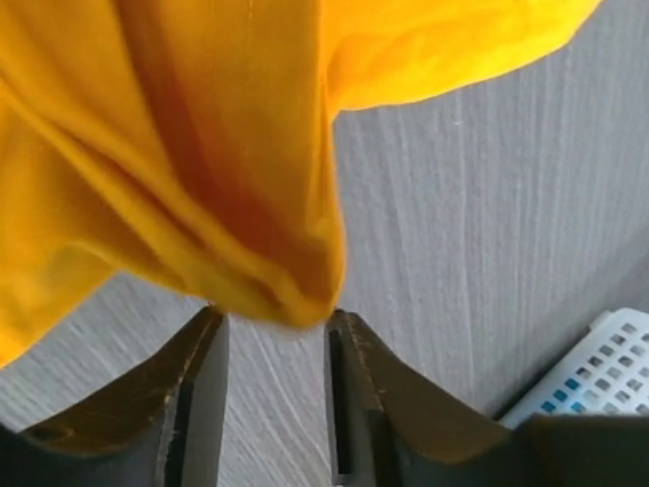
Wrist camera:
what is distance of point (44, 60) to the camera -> 111 mm
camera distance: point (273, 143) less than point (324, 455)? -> yes
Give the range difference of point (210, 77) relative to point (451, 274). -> -147 mm
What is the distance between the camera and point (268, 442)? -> 260 mm
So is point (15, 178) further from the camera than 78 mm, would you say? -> yes
